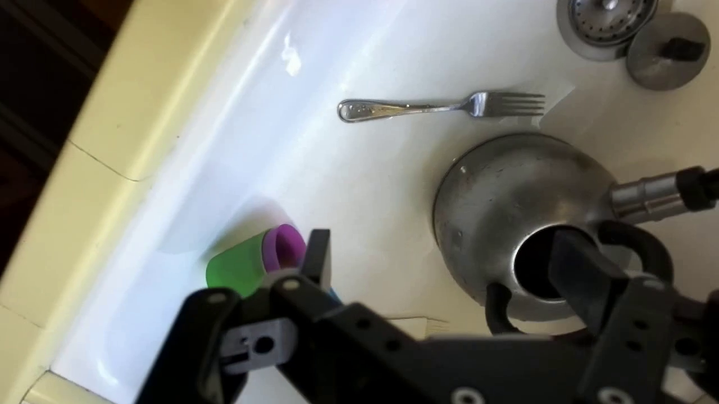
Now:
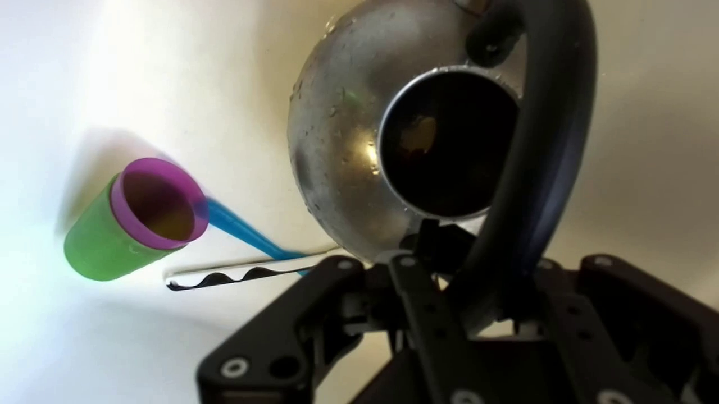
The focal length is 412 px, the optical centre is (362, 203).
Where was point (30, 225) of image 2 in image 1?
[184, 251]
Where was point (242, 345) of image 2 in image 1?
on the gripper
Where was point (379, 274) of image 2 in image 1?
on the gripper
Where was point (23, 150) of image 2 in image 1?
[205, 201]
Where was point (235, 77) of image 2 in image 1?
[360, 186]
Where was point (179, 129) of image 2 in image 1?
[310, 209]
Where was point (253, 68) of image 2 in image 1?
[374, 184]
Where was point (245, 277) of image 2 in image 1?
hidden
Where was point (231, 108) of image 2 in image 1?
[350, 204]
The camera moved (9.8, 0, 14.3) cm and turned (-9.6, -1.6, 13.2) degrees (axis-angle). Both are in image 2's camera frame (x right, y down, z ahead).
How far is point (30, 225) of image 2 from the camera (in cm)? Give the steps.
In image 1: (184, 251)
Lens distortion: small
With the camera's turn undone = (184, 251) rotated by (9.6, 1.6, -13.2) degrees = (207, 219)
Disparity in x = 207 - 30 = 177 px
Pixels from centre = 207 - 362 = -155 px
Depth = (focal length * move right - pixels from centre * move ahead) / disparity = (412 * 9.8 - (-155) * 14.3) / 177 = (4037.6 - (-2216.5)) / 177 = 6254.1 / 177 = 35.3 cm
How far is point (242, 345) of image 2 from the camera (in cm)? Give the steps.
In image 1: it moves with the camera, so can't triangulate
Depth by eye ≈ 9.0 cm
